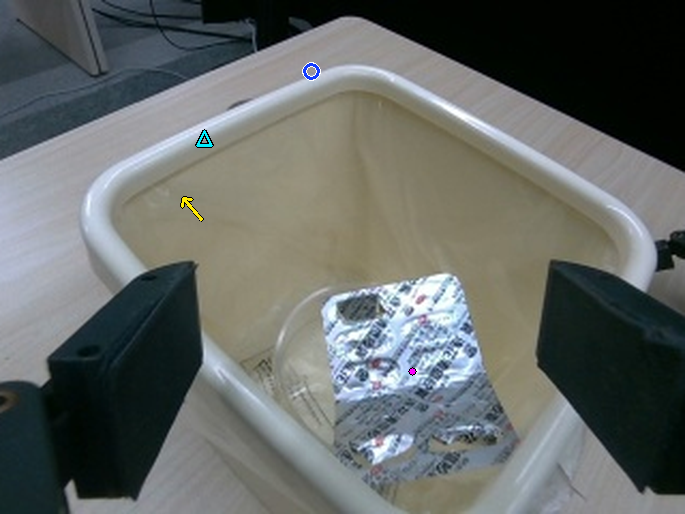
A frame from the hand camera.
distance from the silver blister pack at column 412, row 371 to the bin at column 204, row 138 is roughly twelve centimetres
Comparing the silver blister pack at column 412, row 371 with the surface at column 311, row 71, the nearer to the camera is the silver blister pack at column 412, row 371.
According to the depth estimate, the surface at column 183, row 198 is eighteen centimetres from the camera.
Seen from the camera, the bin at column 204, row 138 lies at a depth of seventeen centimetres.
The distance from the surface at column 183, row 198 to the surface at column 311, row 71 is thirty-six centimetres.
